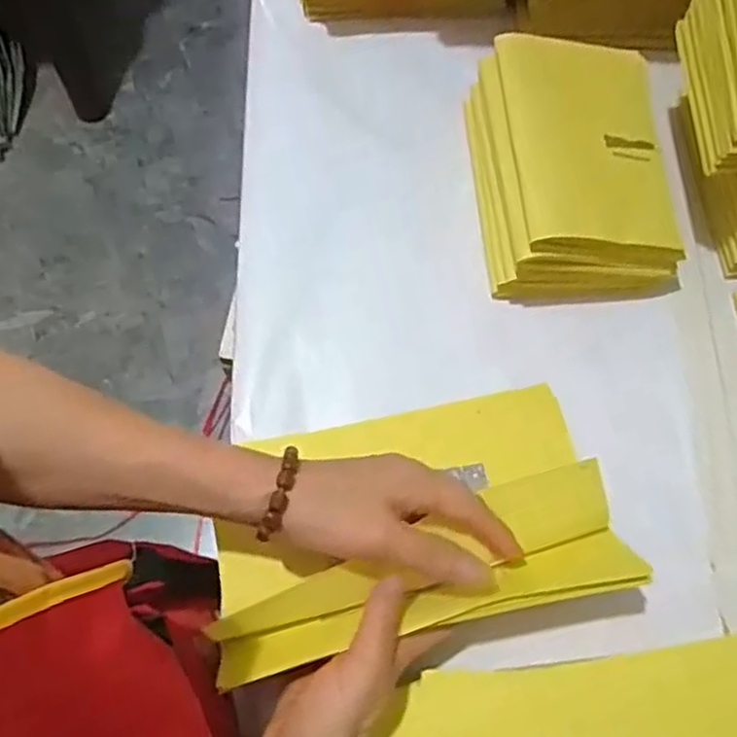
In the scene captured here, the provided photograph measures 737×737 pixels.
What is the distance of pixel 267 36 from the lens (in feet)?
1.93

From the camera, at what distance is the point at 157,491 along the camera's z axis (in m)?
0.35

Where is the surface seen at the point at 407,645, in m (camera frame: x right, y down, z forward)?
(0.020, 0.141, 0.372)

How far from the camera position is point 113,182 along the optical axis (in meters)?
1.60

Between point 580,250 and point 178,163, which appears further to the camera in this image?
point 178,163

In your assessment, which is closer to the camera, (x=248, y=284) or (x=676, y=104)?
(x=248, y=284)

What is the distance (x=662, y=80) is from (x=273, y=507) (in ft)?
1.54

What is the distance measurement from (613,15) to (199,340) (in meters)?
1.04

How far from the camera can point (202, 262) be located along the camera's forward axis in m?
1.53

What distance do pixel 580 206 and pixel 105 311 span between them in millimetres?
1197

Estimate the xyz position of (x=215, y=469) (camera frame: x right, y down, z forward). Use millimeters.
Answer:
(-72, 48, 346)

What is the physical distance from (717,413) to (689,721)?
0.651 feet

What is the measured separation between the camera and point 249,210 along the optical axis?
523 millimetres

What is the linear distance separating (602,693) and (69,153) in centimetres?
158.6

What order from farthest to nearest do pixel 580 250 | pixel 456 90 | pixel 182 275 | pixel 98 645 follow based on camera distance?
pixel 182 275 → pixel 456 90 → pixel 580 250 → pixel 98 645

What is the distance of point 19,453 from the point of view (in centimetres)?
33.6

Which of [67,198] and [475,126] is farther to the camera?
[67,198]

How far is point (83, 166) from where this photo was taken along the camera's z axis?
1617 mm

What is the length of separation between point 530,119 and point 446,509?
267 mm

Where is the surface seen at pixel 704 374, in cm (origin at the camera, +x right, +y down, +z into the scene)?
(22.8, 0.4, 49.7)

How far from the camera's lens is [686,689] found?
15.66 inches

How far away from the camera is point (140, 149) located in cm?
164.1

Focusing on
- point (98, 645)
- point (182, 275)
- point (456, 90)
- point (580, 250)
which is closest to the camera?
point (98, 645)
